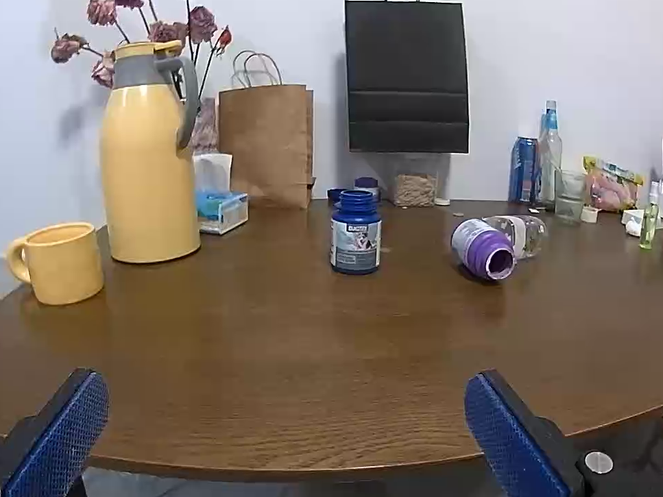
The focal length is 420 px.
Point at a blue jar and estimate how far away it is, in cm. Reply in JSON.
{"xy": [355, 235], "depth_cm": 50.8}
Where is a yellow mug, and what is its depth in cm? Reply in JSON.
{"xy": [62, 262], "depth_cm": 43.5}
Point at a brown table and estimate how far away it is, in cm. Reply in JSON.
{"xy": [288, 362], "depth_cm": 34.7}
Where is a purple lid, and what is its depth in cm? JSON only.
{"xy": [491, 245], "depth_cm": 46.3}
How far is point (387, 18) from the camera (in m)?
0.748
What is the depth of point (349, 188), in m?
0.986
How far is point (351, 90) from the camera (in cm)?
80.5
